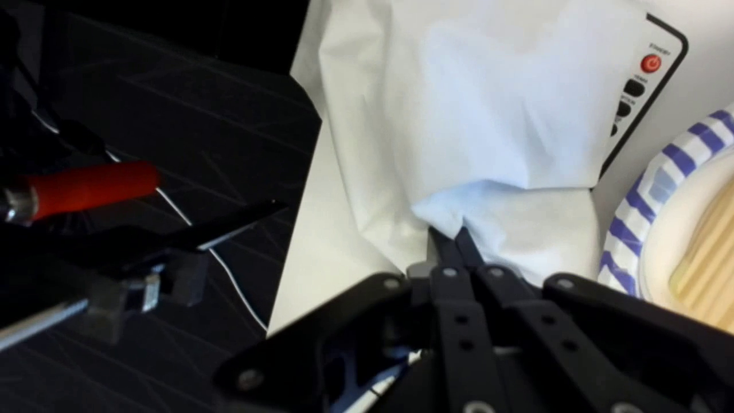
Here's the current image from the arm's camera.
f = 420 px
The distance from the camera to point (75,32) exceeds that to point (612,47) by eighty-eight centimetres.
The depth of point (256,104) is ninety-eight centimetres.
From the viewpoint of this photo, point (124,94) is one hundred four centimetres away.
